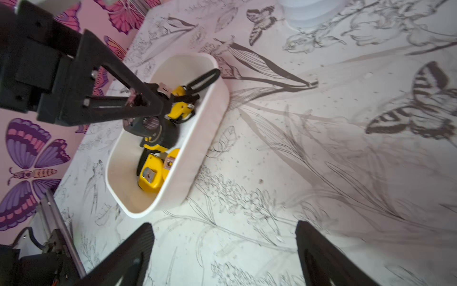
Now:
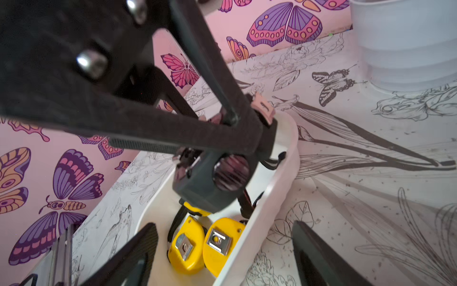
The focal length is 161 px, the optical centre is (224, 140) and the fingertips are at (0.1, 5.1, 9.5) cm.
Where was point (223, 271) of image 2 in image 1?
[166, 180]
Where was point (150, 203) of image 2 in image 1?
[113, 150]
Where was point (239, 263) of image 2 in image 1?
[181, 174]
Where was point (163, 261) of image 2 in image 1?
[136, 189]
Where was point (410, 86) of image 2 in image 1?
[309, 22]
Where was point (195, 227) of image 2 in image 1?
[155, 160]
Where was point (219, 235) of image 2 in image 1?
[172, 161]
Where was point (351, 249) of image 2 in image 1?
[254, 149]
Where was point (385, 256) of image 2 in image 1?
[270, 148]
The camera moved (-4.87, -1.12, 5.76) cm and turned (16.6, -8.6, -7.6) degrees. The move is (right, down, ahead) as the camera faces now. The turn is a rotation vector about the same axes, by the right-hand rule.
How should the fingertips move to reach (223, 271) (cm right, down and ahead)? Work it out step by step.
In image 1: (166, 180)
Lens distortion: small, but non-square pixels can throw off triangulation
Depth by eye ≈ 13.6 cm
Right of the camera ≈ -0.1 cm
Down from the camera ≈ 10.3 cm
Offset = (right, down, depth) - fingertips = (-0.1, 10.3, 13.6) - (0.1, 5.1, 9.5) = (-0.2, 5.2, 4.1) cm
Between the fingers? no
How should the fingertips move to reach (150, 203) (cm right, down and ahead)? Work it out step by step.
In image 1: (113, 150)
Lens distortion: small, but non-square pixels can throw off triangulation
Depth by eye ≈ 24.6 cm
Right of the camera ≈ -11.3 cm
Down from the camera ≈ 9.0 cm
Offset = (right, down, depth) - fingertips = (-11.3, 9.0, 24.6) - (0.1, 5.1, 9.5) = (-11.4, 3.9, 15.1) cm
Between the fingers? no
